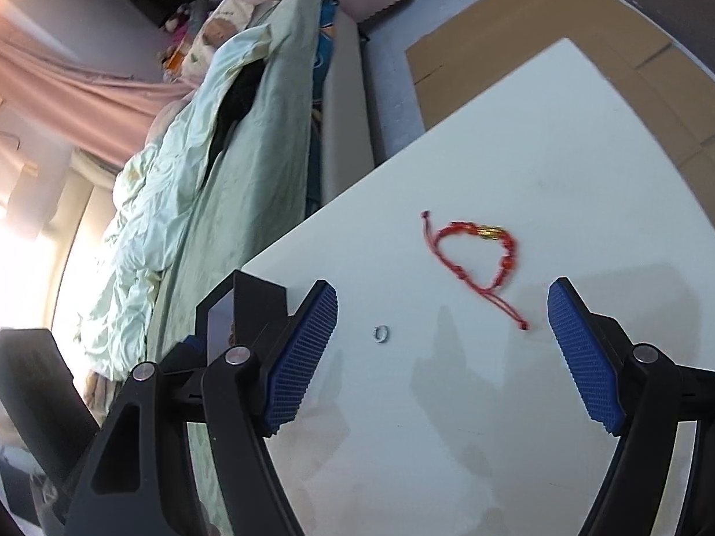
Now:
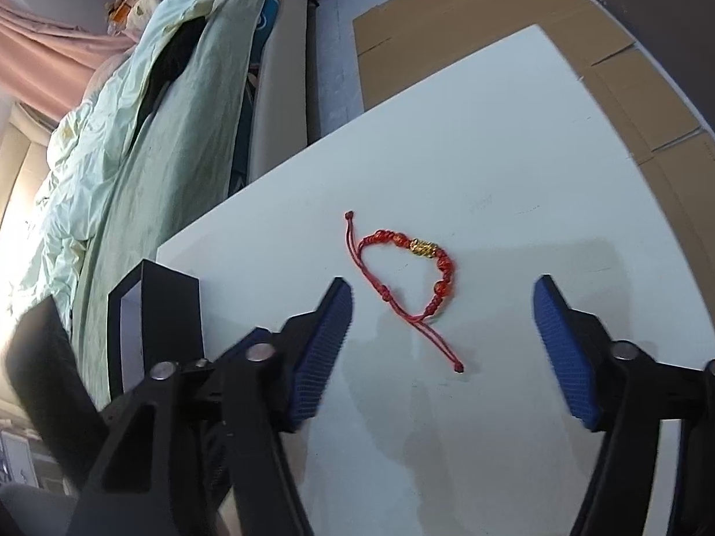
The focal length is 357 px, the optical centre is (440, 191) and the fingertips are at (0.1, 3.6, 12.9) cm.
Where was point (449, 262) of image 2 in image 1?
[512, 240]
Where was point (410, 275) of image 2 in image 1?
[480, 255]
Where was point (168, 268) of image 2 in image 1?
[258, 278]
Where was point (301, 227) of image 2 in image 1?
[382, 230]
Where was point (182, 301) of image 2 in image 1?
[271, 306]
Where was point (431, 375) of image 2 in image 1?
[500, 337]
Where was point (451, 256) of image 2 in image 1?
[513, 236]
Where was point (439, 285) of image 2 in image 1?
[505, 259]
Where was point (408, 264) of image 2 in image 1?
[478, 247]
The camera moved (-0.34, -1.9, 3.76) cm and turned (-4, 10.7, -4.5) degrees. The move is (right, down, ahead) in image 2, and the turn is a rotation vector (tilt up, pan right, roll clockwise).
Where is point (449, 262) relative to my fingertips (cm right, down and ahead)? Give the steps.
Same point in image 1: (512, 240)
Lens distortion: small
Corrected for the turn = (512, 240) rotated by (4, -10.7, 4.5) degrees = (441, 217)
Disparity in y = 217 - 262 = -45 px
Pixels from centre = 217 - 191 = 26 px
Depth = (focal length × move down - pixels from centre × move ahead) / disparity = (357 × (-1.9) - 26 × 3.76) / (-45) = (-678.3 - 97.76) / (-45) = -776.06 / (-45) = 17.2 cm
Right of the camera = (x - centre x) × depth / focal length = (449 - 440) × 17.2 / 357 = 0.4 cm
Down from the camera = (y - centre y) × depth / focal length = (262 - 191) × 17.2 / 357 = 3.4 cm
Offset = (right, down, depth) - fingertips = (0.4, 3.4, 17.2) - (0.1, 3.6, 12.9) = (0.3, -0.2, 4.3) cm
Between the fingers? no
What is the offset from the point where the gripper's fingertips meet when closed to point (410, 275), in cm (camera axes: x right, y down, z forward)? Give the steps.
Same point in image 1: (480, 255)
Lens distortion: small
Corrected for the turn = (480, 255) rotated by (4, -10.7, 4.5) degrees = (409, 230)
Disparity in y = 230 - 275 = -45 px
Pixels from centre = 230 - 191 = 39 px
Depth = (focal length × move down - pixels from centre × move ahead) / disparity = (357 × (-1.9) - 39 × 3.76) / (-45) = (-678.3 - 146.64) / (-45) = -824.94 / (-45) = 18.3 cm
Right of the camera = (x - centre x) × depth / focal length = (410 - 440) × 18.3 / 357 = -1.5 cm
Down from the camera = (y - centre y) × depth / focal length = (275 - 191) × 18.3 / 357 = 4.3 cm
Offset = (right, down, depth) - fingertips = (-1.5, 4.3, 18.3) - (0.1, 3.6, 12.9) = (-1.6, 0.7, 5.4) cm
Between the fingers? no
